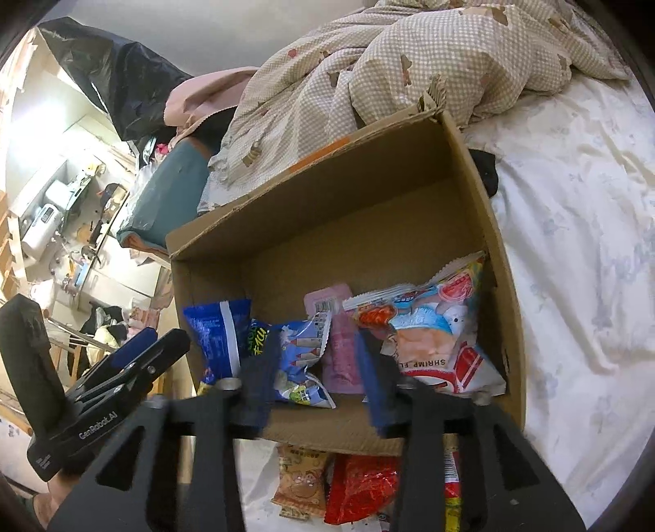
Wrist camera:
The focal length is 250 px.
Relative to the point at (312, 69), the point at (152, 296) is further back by 185 cm.
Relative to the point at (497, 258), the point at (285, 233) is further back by 16 cm.
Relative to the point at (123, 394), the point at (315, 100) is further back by 27 cm.
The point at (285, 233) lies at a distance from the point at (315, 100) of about 28 cm.
